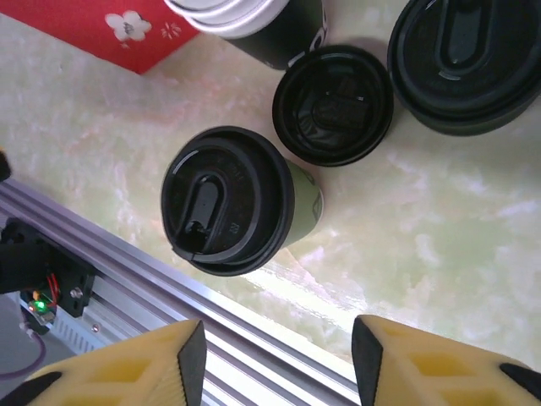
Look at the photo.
How far does the camera sit from pixel (235, 315) in metres? Return JSON.
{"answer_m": 0.321}
Could you estimate how far the takeout coffee at (303, 203) is from the camera in metres? Return JSON.
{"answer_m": 0.209}
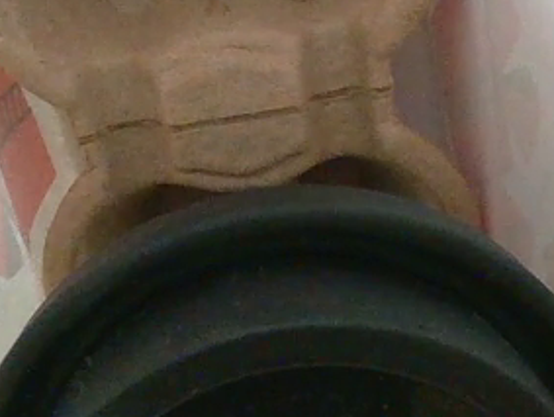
How far does the camera sit from pixel (42, 341) in metres? Return JSON.
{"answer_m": 0.090}
Could you estimate how far the black lid at (247, 329) is from the camera in metres? Return JSON.
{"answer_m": 0.075}
